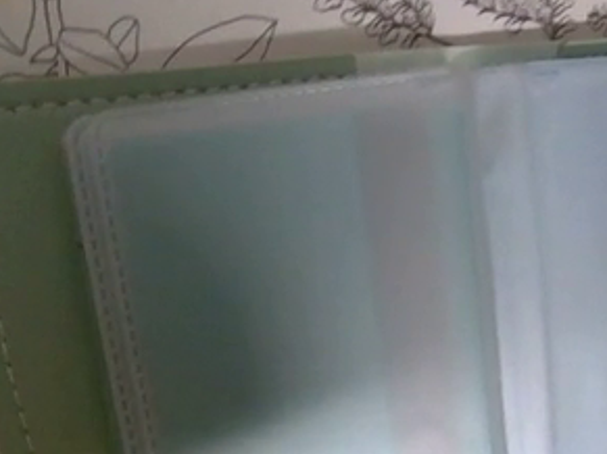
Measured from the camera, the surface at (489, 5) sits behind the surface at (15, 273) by 35 mm.
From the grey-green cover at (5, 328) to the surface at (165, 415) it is 23 mm.
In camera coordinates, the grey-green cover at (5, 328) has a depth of 105 mm.
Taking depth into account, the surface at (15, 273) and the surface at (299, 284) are 38 mm apart.
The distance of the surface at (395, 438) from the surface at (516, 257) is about 38 mm.
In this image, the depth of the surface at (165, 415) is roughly 111 mm.
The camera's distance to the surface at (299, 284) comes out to 119 mm.
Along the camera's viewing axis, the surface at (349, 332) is 123 mm out.
